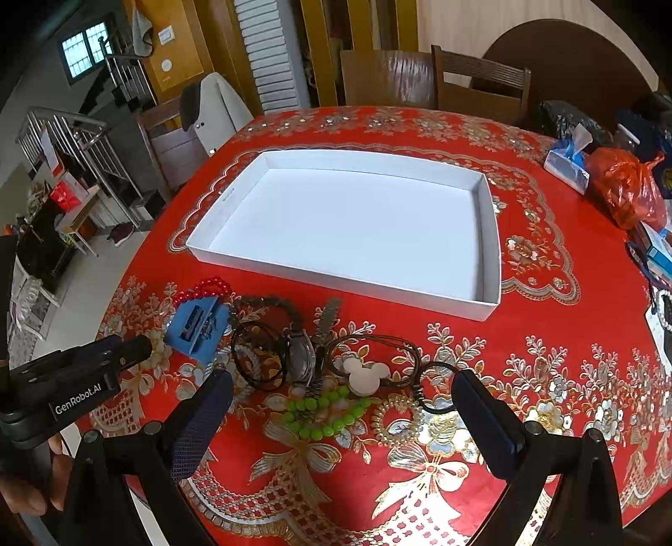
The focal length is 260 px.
For my depth test, please say which of pixel (x=428, y=512) and the desk at pixel (x=546, y=336) is the farther object. -> The desk at pixel (x=546, y=336)
For my depth test, please say which of the white tray at pixel (x=489, y=269) and the watch at pixel (x=300, y=355) is the farther object. -> The white tray
For my depth test, please say which of pixel (x=376, y=85) and the green beads at pixel (x=323, y=413) is the farther object. -> Pixel (x=376, y=85)
